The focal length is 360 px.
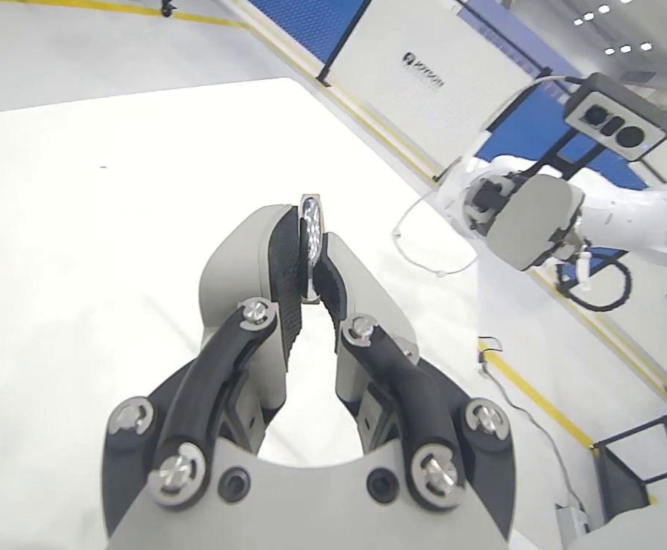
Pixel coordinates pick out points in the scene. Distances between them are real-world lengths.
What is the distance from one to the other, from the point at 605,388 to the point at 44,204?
3348mm

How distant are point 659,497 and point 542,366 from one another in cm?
102.3

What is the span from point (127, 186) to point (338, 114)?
2790 mm

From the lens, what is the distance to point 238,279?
0.10 meters

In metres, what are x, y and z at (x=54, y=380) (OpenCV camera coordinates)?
(-0.172, 0.066, 0.209)

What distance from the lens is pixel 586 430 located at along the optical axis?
2116 mm

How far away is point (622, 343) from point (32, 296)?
4296mm

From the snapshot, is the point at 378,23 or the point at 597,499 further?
the point at 378,23

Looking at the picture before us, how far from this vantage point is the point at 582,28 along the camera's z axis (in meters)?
4.84

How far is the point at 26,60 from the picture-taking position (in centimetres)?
119.6

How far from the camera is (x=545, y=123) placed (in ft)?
8.76

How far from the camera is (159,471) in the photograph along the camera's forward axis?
2.34 inches

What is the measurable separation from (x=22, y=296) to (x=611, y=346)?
4.11m

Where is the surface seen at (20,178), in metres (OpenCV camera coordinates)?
(-0.253, -0.077, 0.257)

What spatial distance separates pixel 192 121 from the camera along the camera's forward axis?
43.6cm

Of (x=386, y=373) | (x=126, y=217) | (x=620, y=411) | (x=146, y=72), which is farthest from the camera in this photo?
(x=620, y=411)

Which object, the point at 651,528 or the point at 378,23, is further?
the point at 378,23

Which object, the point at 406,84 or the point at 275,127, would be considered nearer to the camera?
the point at 275,127

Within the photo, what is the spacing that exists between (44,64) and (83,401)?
1730 mm

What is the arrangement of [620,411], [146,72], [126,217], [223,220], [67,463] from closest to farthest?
1. [67,463]
2. [126,217]
3. [223,220]
4. [146,72]
5. [620,411]

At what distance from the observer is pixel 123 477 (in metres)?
0.07

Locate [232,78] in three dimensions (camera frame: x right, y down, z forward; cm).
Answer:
(-65.4, -128.1, 215.0)

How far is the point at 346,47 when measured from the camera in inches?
113.11
